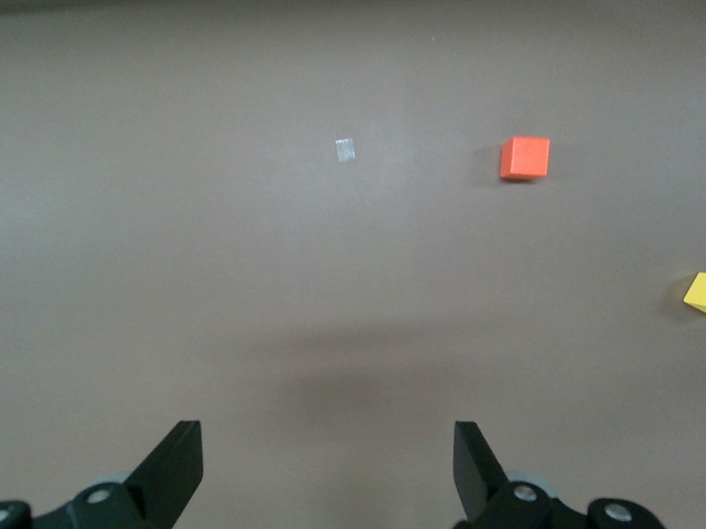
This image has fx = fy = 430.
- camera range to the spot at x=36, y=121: 61 centimeters
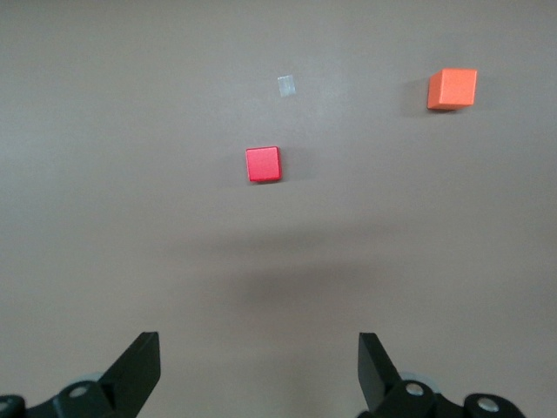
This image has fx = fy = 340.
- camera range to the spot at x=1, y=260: 60 centimeters
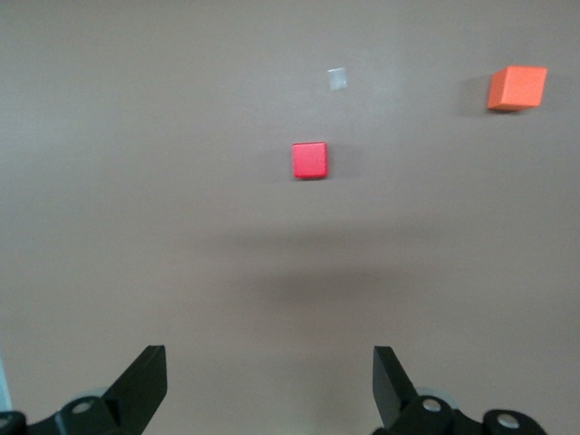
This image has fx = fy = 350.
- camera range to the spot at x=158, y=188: 59 centimeters
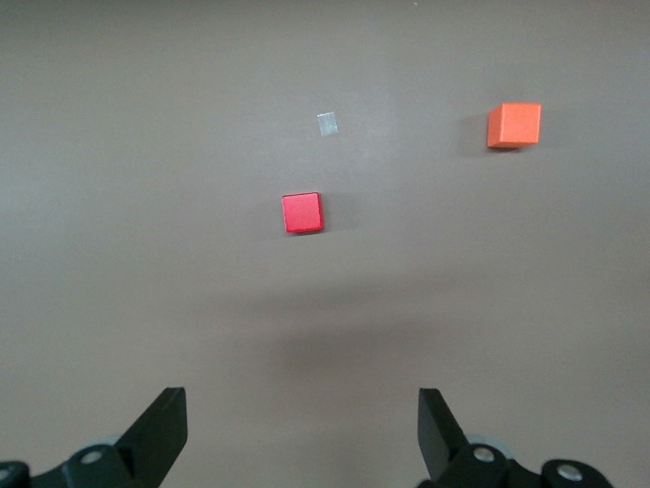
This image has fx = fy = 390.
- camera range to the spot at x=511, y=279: 57 centimeters
